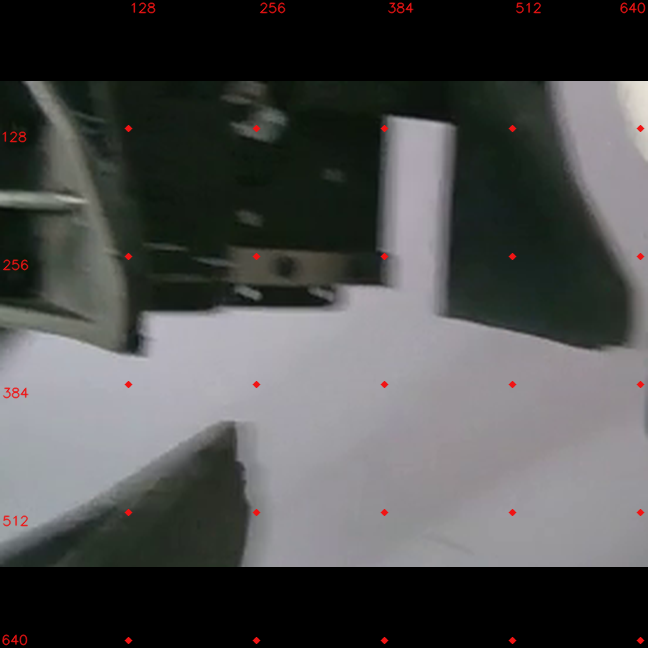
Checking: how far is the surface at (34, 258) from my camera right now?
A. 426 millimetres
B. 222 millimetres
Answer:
B
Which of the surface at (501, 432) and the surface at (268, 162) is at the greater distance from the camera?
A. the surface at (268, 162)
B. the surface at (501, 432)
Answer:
B
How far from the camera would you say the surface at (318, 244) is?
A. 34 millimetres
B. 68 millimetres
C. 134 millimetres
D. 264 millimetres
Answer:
D
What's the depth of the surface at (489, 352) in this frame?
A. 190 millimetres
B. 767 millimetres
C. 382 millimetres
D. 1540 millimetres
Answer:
B
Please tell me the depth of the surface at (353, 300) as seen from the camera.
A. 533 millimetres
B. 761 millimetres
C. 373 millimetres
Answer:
B
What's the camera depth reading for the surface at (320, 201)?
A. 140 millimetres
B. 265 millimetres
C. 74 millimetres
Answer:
B
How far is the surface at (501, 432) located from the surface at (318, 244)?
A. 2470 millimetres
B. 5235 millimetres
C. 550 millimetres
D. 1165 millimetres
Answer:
C
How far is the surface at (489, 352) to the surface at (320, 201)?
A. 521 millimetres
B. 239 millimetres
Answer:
A
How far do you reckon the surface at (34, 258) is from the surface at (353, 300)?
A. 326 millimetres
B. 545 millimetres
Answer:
B
